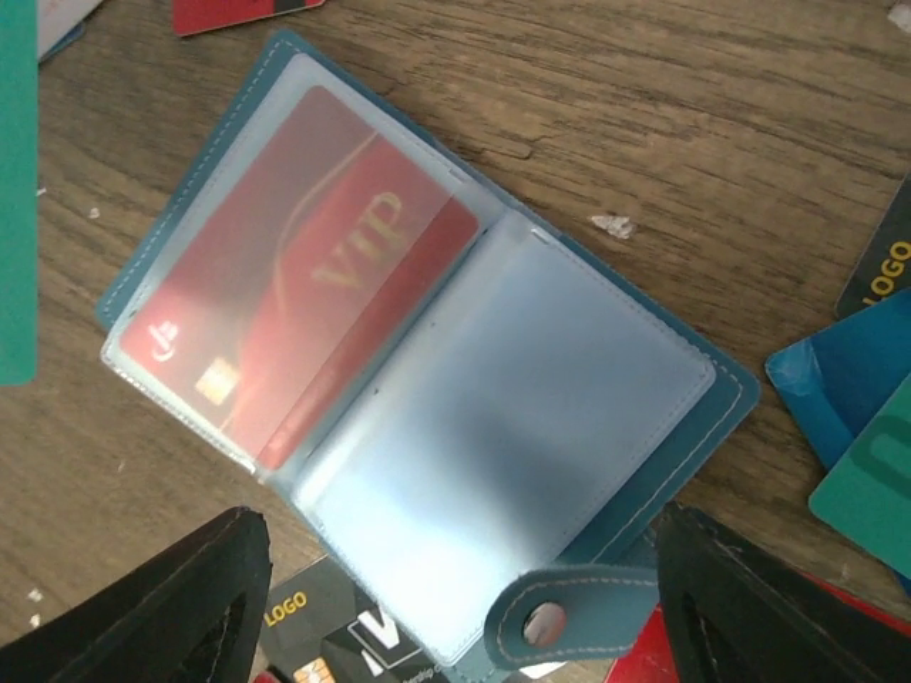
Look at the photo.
<question>Suppose the planner mirrors the frame horizontally. Which side, left or right, holds the blue card at 833,377?</question>
<answer>Left.</answer>
<question>If you read the image row by row starting at the top edge, which of the black card at 880,273 or the teal card at 861,498 comes up first?</question>
<answer>The black card.</answer>
<question>If the photo is revealed on screen with a downward wipe, which of the teal card at 861,498 or the blue card at 833,377 shows up first?</question>
<answer>The blue card.</answer>
